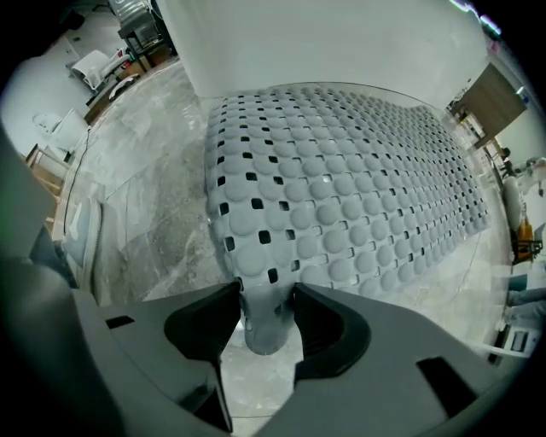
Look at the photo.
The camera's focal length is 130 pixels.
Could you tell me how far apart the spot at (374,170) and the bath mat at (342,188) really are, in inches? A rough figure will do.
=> 2
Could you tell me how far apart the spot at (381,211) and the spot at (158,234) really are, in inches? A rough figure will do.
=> 10
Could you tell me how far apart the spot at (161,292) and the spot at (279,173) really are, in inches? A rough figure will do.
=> 7
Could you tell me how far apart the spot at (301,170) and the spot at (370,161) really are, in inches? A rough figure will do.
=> 4
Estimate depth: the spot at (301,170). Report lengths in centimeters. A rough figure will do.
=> 12
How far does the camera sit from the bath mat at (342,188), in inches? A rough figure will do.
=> 5
